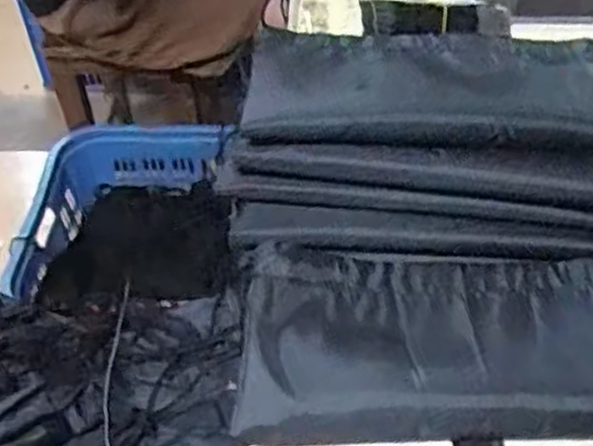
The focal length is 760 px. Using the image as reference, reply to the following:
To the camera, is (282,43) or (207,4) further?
(207,4)

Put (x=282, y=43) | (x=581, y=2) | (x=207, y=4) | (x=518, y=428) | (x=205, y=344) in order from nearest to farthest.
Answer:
(x=518, y=428) → (x=282, y=43) → (x=581, y=2) → (x=205, y=344) → (x=207, y=4)

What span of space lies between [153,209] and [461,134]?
0.918 m

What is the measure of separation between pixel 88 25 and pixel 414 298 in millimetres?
864

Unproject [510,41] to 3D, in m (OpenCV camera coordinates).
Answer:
(0.168, -0.143, 0.579)

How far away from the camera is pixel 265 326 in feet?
1.522

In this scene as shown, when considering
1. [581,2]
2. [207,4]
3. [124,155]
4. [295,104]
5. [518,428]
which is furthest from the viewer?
[124,155]

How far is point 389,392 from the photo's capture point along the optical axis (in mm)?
442

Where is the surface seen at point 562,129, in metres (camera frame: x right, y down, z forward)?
(0.180, -0.063, 0.501)

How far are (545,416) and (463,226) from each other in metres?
0.140

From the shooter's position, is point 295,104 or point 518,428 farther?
point 295,104

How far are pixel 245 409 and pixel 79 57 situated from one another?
0.898 meters

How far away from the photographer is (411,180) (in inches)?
20.12

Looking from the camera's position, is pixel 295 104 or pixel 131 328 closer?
pixel 295 104

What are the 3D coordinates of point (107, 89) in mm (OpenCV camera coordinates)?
(-412, -293, 1656)

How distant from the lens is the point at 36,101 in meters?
1.759

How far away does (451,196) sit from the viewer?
51.1 centimetres

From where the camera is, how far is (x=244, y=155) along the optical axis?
52.1cm

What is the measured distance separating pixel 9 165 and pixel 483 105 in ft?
4.641

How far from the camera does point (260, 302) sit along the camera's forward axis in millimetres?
466

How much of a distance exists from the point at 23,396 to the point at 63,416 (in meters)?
0.048

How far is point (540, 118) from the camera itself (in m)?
0.501

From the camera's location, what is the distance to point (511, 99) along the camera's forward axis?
505 mm
